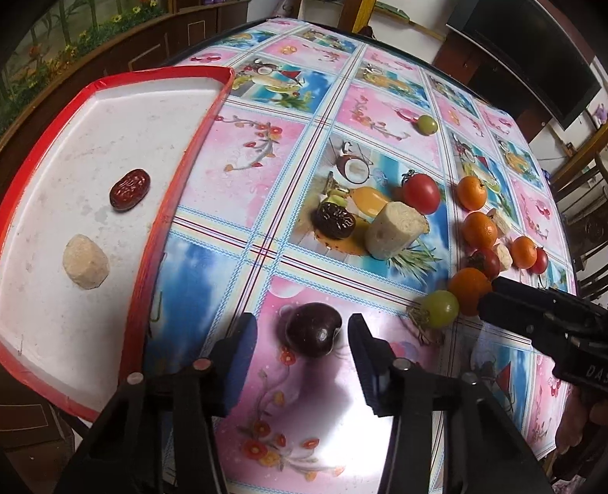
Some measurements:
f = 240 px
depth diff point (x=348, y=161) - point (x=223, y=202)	3.8 centimeters
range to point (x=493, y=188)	23.9 centimeters
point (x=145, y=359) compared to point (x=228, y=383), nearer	point (x=228, y=383)
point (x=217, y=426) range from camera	9.1 centimeters
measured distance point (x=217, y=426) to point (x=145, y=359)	5.5 centimeters
